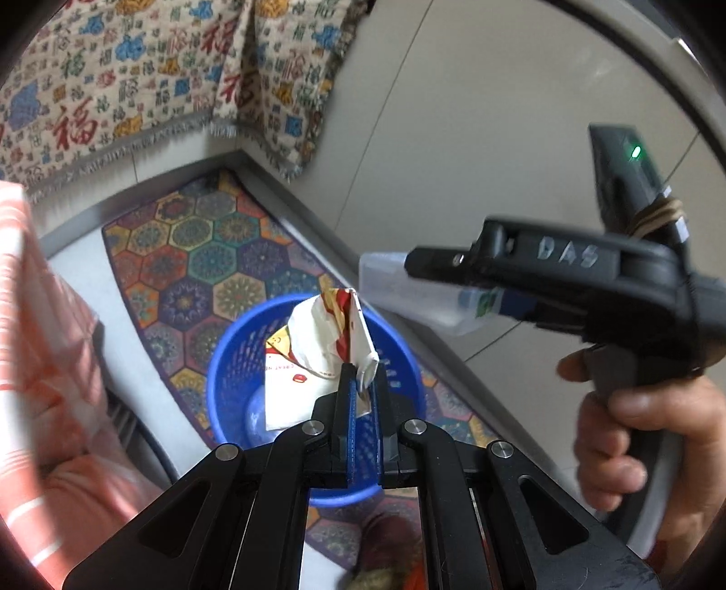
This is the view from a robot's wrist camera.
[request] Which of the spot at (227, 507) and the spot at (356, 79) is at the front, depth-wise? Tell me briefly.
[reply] The spot at (227, 507), I think.
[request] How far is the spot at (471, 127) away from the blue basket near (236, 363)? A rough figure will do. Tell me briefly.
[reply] Roughly 45 centimeters.
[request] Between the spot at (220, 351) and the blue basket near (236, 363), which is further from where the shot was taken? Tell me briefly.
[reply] The blue basket near (236, 363) is the farther one.
